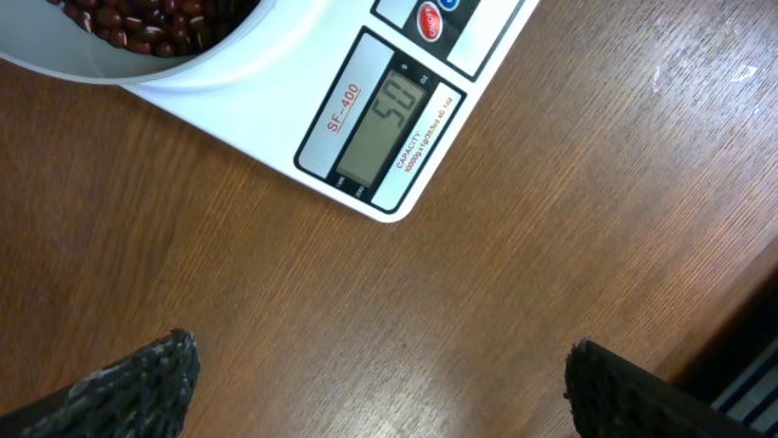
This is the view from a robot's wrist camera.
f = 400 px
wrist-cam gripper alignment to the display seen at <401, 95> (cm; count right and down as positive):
[+0.6, -4.4]
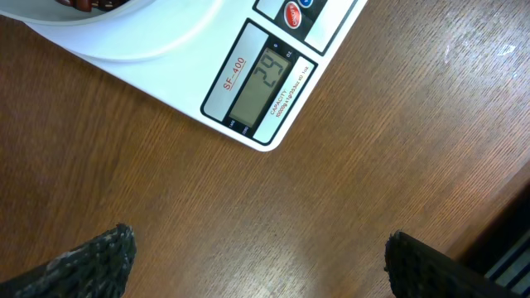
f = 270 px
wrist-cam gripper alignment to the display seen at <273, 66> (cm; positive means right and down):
[+0.6, -4.3]
